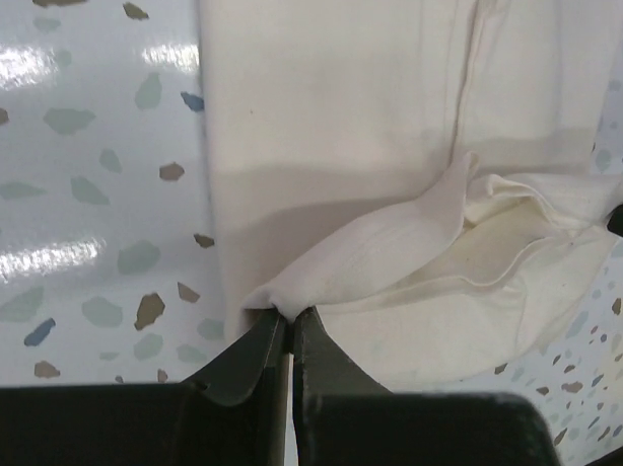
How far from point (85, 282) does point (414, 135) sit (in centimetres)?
17.3

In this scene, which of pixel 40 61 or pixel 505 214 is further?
pixel 505 214

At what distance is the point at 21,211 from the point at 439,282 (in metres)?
0.192

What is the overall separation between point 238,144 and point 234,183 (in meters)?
0.018

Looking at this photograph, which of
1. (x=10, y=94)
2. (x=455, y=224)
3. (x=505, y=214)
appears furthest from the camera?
(x=505, y=214)

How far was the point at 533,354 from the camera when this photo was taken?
1.028 feet

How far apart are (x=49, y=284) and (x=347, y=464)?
18.4 cm

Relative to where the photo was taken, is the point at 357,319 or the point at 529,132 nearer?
the point at 357,319

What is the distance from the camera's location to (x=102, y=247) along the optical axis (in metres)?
0.174

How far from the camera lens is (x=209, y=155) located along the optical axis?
17.8 cm

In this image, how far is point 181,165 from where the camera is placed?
17.5 cm

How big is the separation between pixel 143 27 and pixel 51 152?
0.061m

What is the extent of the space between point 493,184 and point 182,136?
14.6 centimetres

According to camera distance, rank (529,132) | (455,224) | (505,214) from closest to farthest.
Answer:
1. (455,224)
2. (505,214)
3. (529,132)

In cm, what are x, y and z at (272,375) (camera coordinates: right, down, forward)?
(-0.8, 2.9, 7.9)

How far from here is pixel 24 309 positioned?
17.0 centimetres

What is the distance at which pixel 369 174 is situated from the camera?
202 mm

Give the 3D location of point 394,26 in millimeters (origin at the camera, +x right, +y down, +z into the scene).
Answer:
(40, -99, 189)

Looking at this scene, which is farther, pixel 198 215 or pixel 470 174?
pixel 470 174

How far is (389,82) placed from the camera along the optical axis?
194mm

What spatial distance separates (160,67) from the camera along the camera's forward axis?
161 mm

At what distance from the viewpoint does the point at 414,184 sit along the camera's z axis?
21.1 centimetres

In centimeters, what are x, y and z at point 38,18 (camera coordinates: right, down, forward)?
(-9.8, -7.7, 14.3)
